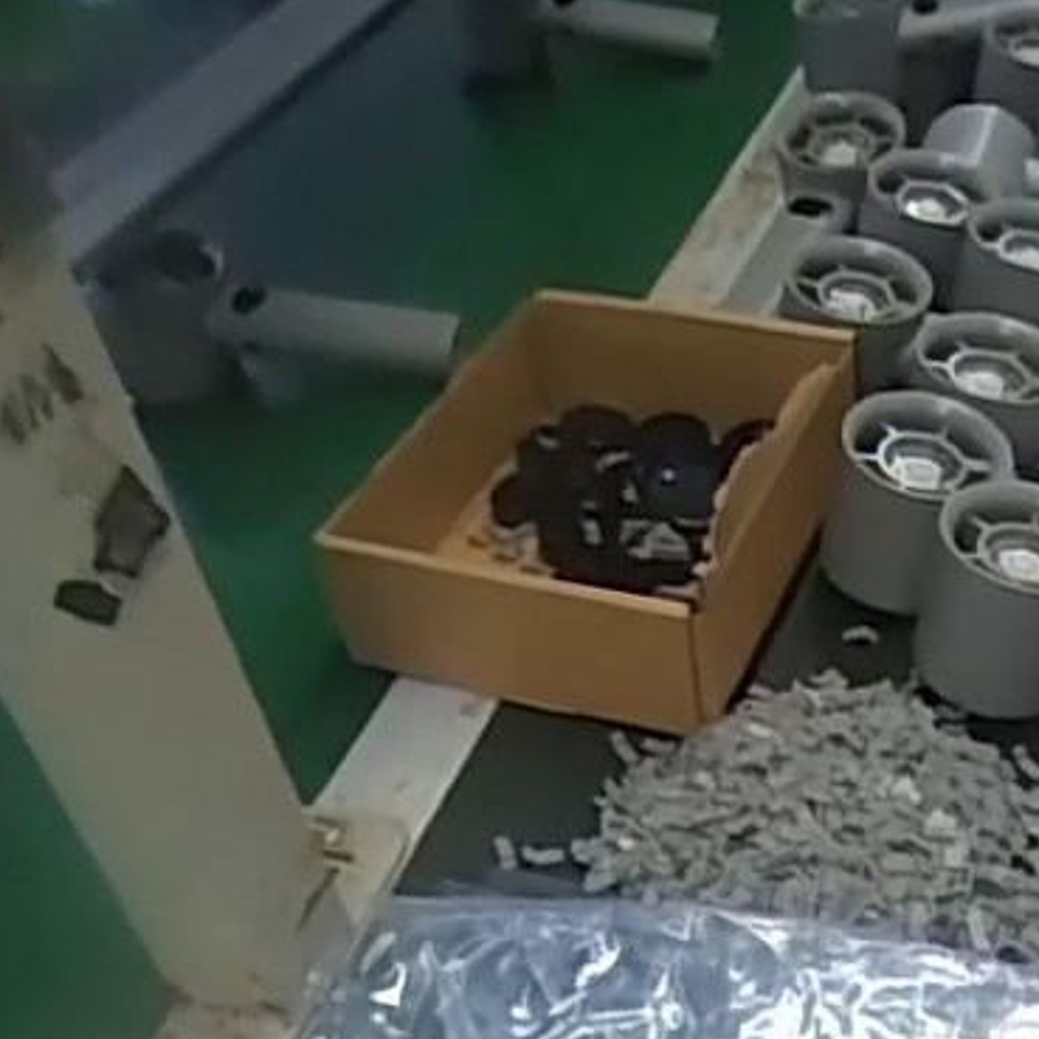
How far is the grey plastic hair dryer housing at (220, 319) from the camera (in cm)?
67.0
